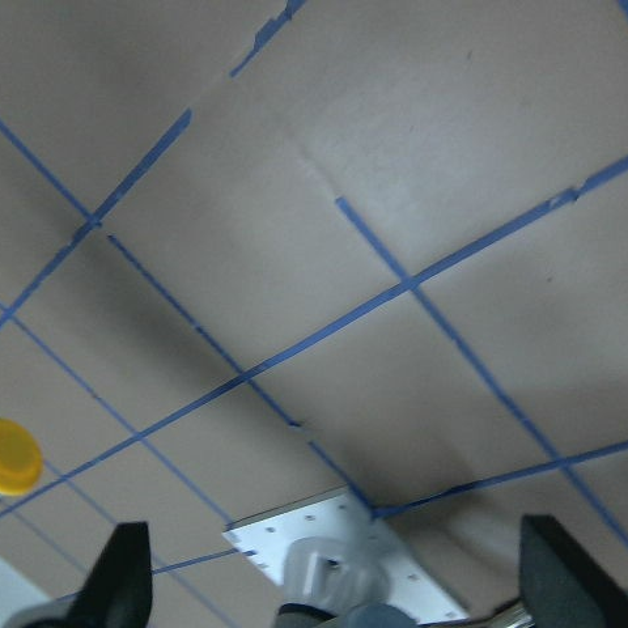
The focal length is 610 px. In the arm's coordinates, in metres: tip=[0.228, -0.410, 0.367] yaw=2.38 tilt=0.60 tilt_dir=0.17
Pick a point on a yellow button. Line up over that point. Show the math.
Yellow button: pixel (3, 455)
Spot straight below the gripper: (490, 129)
Error right in the picture ≈ -0.229 m
Error up in the picture ≈ -0.130 m
Picture right, in the arm's axes = (cos(yaw), sin(yaw)) = (cos(2.38), sin(2.38)) = (-0.724, 0.690)
Picture up, in the arm's axes = (-sin(yaw), cos(yaw)) = (-0.690, -0.724)
Move = error right × picture right + error up × picture up = -0.229 × (-0.724, 0.690) + (-0.130) × (-0.690, -0.724) = (0.255, -0.064) m
Target = tip + move = (0.228, -0.410) + (0.255, -0.064) = (0.483, -0.474) m
Length of the move = √(0.255² + (-0.064)²) = 0.263 m
Lined up before the move (within 0.02 m)? 0.263 ≥ 0.02, so no
